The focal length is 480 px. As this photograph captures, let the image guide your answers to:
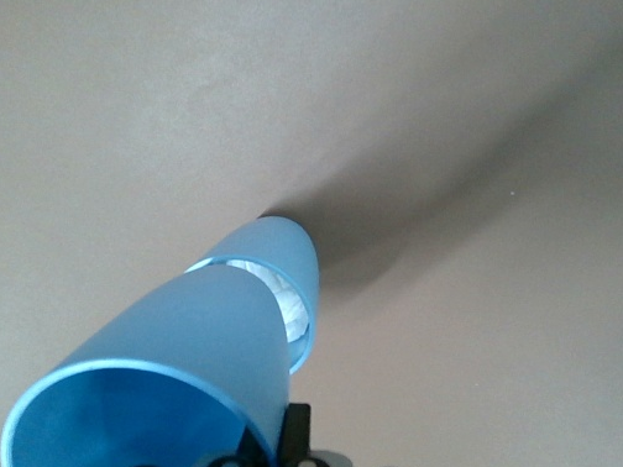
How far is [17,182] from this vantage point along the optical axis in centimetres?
35.4

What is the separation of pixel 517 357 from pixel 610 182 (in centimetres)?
13.9

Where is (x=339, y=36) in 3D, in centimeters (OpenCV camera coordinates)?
(1.7, -11.9, 29.4)

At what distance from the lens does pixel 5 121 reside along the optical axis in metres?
0.339

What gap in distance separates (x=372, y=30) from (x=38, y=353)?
0.372 m

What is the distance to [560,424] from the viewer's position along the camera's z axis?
14.41 inches

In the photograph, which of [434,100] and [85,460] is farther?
[434,100]

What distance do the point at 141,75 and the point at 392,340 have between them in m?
0.255

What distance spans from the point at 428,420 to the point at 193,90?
30.6 cm

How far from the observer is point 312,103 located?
0.309m

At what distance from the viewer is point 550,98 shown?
0.951 feet

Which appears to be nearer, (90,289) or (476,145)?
(476,145)

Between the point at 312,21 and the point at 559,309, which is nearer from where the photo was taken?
the point at 312,21

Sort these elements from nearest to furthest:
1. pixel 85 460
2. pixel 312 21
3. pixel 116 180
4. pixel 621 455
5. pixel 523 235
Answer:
1. pixel 85 460
2. pixel 312 21
3. pixel 523 235
4. pixel 116 180
5. pixel 621 455

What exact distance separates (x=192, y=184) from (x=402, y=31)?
16.9 cm

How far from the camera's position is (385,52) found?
0.293 metres

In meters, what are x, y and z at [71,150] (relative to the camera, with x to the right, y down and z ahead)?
(-0.170, -0.059, 0.340)

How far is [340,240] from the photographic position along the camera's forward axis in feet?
1.108

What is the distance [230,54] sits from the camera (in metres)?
0.306

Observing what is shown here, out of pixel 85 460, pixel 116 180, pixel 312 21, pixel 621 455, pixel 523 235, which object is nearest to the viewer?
pixel 85 460

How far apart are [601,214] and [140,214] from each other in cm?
31.6

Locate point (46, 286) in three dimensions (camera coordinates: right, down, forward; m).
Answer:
(-0.213, 0.042, 0.382)

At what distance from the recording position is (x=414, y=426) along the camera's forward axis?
15.10 inches
